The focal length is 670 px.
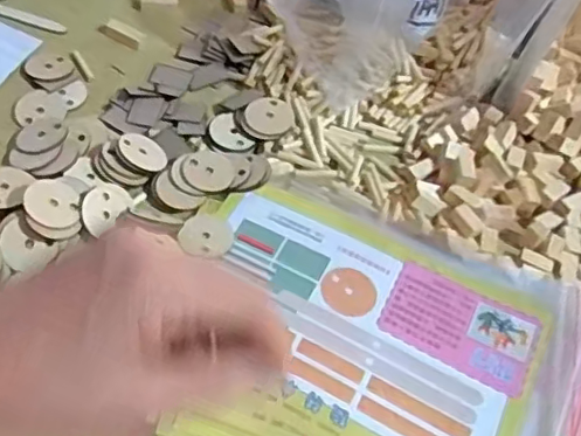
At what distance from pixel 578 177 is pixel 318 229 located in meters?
0.189

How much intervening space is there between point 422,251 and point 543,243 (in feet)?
0.291

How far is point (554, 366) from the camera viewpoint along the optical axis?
0.403 metres

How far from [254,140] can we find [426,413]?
0.216 metres

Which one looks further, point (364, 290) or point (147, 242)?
point (364, 290)

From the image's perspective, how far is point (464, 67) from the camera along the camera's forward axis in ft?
1.725

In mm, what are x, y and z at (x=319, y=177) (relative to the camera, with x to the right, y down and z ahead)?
(20, -28, 472)

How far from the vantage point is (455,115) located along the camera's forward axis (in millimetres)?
512

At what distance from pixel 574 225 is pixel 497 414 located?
0.169 m

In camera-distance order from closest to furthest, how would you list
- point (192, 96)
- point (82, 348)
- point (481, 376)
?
1. point (82, 348)
2. point (481, 376)
3. point (192, 96)

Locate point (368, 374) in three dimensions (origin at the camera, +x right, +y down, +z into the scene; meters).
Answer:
(0.044, 0.089, 0.383)

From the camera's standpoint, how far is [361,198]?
0.466 meters

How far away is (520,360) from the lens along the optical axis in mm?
404

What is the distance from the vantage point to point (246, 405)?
35.9 centimetres

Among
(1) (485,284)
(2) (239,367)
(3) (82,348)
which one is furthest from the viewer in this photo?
(1) (485,284)

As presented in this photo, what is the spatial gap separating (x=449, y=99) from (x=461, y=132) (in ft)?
0.112

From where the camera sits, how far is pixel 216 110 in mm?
487

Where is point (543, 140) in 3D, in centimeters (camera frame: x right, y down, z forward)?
(17.4, -5.3, 49.1)

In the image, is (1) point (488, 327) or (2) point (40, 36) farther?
(2) point (40, 36)

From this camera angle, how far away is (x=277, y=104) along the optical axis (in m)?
0.486

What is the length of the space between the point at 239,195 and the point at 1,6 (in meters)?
0.254

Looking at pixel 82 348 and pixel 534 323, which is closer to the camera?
pixel 82 348

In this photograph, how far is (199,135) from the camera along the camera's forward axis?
1.543 ft
